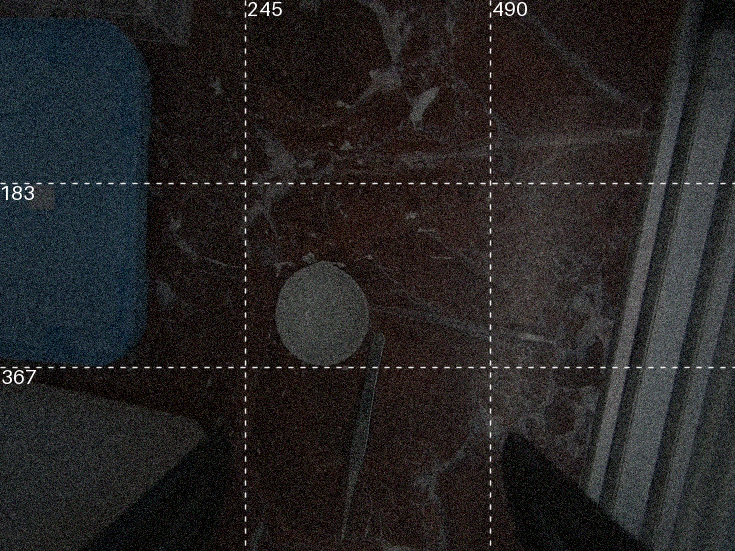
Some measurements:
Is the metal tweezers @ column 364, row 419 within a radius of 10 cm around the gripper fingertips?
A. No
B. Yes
A
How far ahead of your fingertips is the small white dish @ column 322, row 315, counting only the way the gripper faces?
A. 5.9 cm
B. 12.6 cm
B
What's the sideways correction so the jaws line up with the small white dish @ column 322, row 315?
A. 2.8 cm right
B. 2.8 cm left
B
